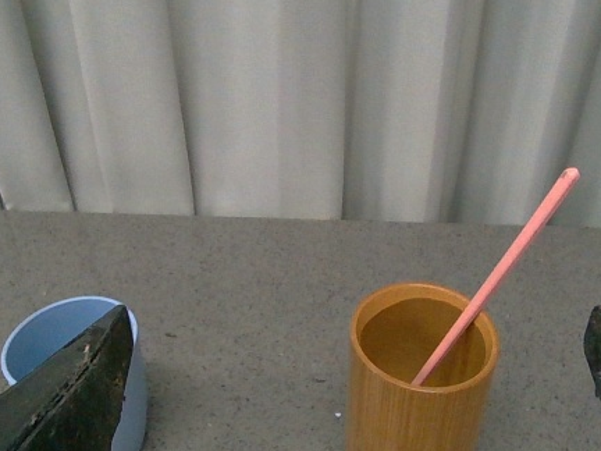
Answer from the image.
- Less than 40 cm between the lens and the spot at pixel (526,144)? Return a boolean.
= False
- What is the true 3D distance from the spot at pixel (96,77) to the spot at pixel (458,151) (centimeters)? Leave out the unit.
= 40
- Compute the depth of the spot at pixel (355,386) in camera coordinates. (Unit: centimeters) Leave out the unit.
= 32
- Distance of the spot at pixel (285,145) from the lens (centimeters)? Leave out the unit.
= 58
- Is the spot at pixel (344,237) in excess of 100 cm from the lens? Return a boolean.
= False
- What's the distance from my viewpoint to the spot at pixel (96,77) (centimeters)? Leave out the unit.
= 54
